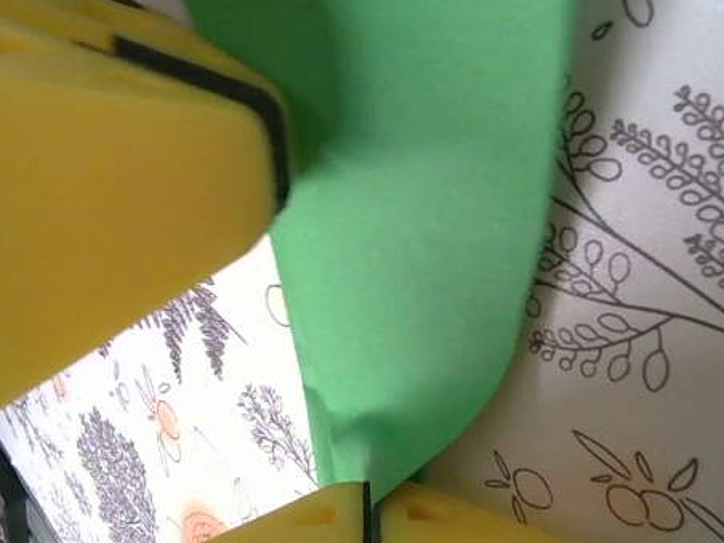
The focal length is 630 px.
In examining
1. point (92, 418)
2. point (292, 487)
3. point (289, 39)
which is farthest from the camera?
point (92, 418)

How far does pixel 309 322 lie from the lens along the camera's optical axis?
100mm

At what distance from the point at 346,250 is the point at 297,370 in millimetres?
33

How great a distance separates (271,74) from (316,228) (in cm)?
2.4

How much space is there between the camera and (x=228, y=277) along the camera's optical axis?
4.81 inches

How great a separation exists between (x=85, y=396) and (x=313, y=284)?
0.452 ft

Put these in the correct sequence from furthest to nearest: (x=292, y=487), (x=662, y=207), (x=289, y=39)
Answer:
1. (x=292, y=487)
2. (x=289, y=39)
3. (x=662, y=207)

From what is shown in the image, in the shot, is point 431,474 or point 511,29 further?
point 431,474

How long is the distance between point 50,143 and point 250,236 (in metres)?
0.022

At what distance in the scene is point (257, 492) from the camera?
136 millimetres

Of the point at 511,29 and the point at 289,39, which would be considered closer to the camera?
the point at 511,29

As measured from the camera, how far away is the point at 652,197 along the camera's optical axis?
0.205ft

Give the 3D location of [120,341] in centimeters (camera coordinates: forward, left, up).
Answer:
(16.9, 6.5, -1.9)

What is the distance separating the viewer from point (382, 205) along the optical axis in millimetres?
84

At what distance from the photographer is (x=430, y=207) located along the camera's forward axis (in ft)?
0.259

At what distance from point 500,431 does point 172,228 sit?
2.00 inches

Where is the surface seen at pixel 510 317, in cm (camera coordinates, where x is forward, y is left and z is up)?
(7.7, -1.8, -0.6)

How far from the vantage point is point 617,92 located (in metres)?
0.062

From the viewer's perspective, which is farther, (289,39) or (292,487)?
(292,487)

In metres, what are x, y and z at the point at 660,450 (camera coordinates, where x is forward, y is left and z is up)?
(0.069, -0.033, -0.020)

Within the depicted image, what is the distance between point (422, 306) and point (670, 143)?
0.037 meters

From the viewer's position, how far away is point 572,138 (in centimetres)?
6.7

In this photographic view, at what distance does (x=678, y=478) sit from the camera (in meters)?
0.068
